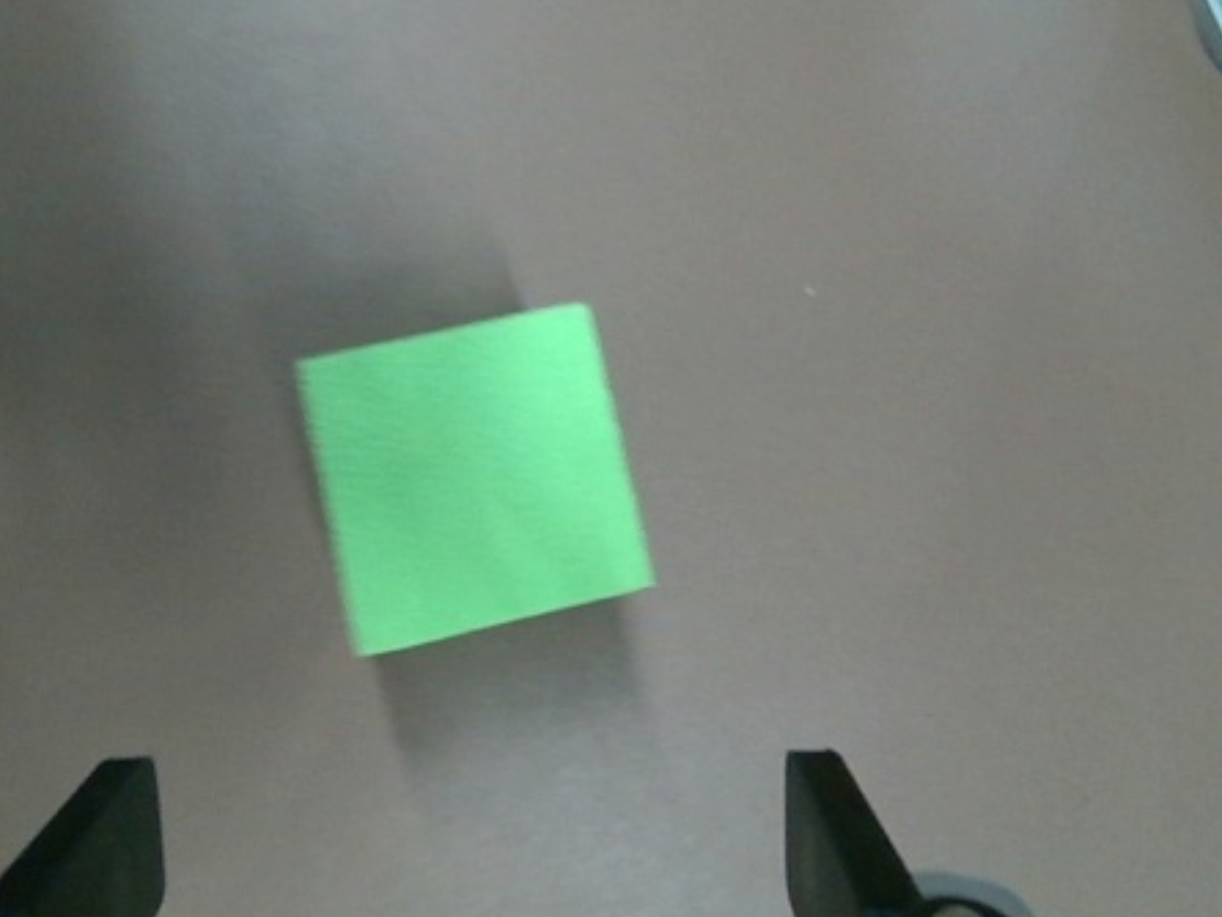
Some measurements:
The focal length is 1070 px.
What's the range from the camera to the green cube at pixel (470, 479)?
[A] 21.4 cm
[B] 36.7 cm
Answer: [A]
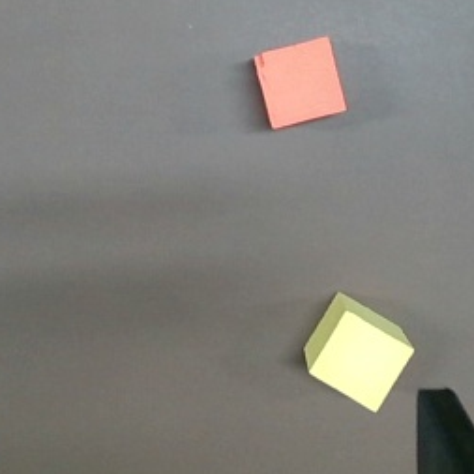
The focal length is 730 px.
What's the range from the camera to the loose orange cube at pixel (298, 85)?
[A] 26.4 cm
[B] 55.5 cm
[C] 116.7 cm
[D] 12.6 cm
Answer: [B]
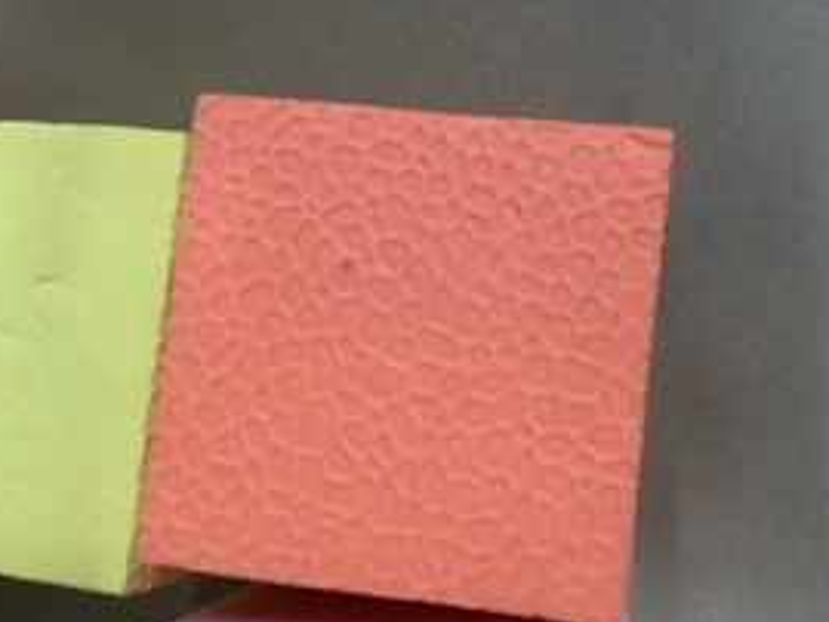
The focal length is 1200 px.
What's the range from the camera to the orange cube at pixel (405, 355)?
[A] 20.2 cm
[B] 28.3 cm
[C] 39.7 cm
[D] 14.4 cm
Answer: [D]
